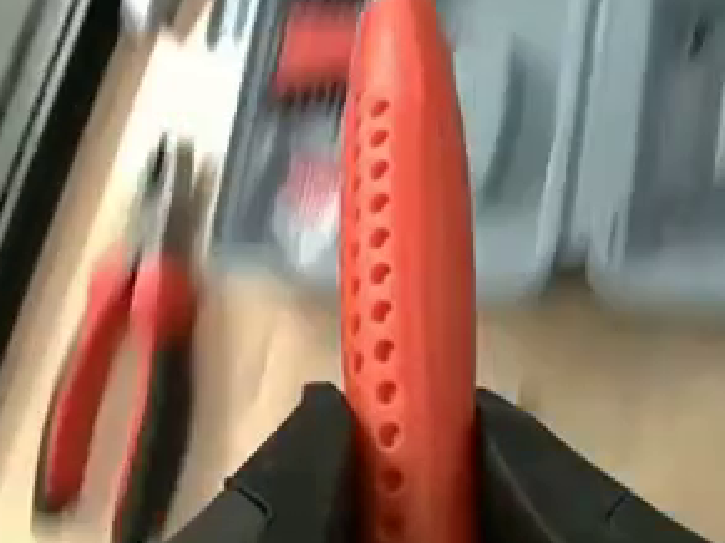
Camera-to-surface at (x=275, y=165) range?
291 mm
Which is nearer in depth, the surface at (x=509, y=205) or the surface at (x=721, y=526)?
the surface at (x=721, y=526)
From where this photo was taken, how far away is the surface at (x=502, y=392)?
234 mm
